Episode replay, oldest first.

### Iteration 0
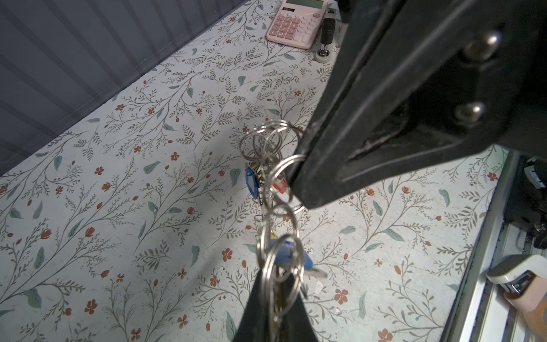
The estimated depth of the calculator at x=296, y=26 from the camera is 48.2 cm.
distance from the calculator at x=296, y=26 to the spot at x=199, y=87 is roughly 28.1 cm
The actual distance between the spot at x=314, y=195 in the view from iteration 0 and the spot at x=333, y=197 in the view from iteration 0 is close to 1.0 cm.

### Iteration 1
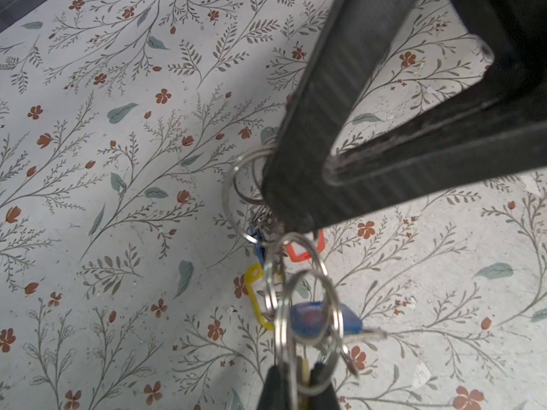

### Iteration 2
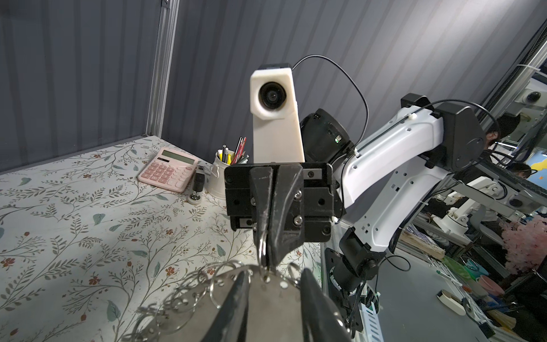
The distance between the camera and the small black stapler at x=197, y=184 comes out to 51.7 cm.
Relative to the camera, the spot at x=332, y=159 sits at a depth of 26.2 cm.
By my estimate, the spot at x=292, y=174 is 15.4 cm from the camera.
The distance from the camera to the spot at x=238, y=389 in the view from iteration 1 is 23.9 cm.
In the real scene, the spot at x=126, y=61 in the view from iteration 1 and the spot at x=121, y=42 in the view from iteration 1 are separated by 2.8 cm, point to point.
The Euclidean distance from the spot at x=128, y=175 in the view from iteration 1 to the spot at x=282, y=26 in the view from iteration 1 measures 21.0 cm.
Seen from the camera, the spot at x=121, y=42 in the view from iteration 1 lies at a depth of 38.1 cm.
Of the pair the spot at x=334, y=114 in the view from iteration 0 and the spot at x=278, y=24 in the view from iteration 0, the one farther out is the spot at x=278, y=24 in the view from iteration 0.
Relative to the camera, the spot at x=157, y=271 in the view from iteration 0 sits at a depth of 28.6 cm.
